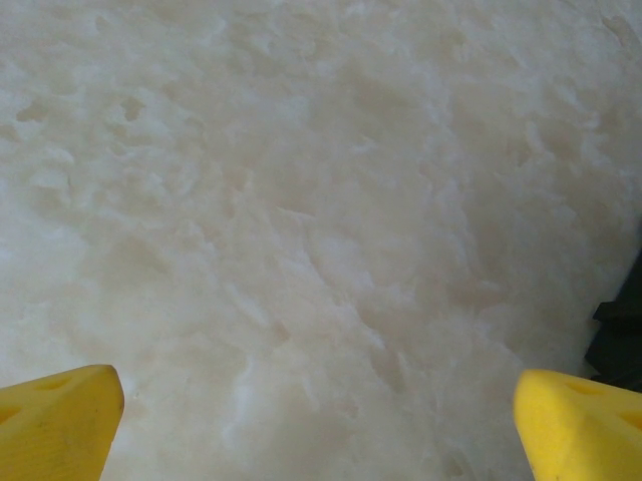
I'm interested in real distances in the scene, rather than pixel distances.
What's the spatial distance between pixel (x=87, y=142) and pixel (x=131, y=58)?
5.8 centimeters
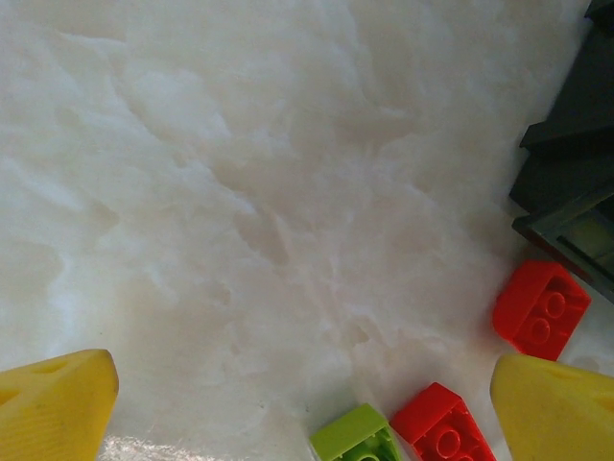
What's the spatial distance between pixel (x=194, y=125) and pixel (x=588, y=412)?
15.0 centimeters
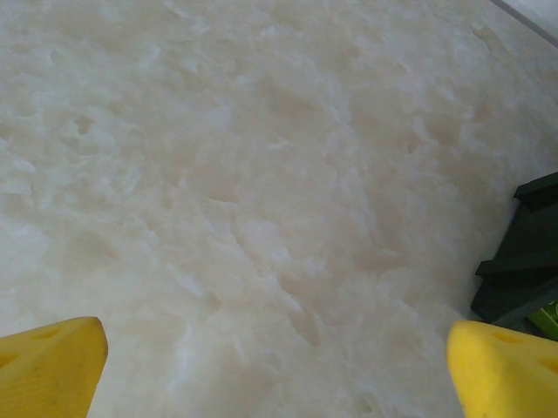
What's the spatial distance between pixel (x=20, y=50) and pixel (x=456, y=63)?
37.6 centimeters
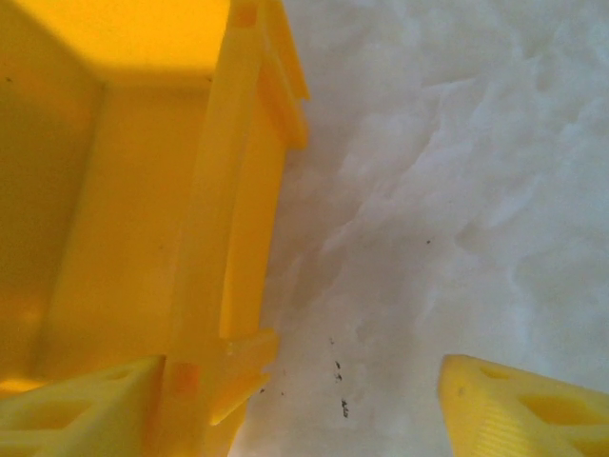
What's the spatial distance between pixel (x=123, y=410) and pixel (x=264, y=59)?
8.8 centimeters
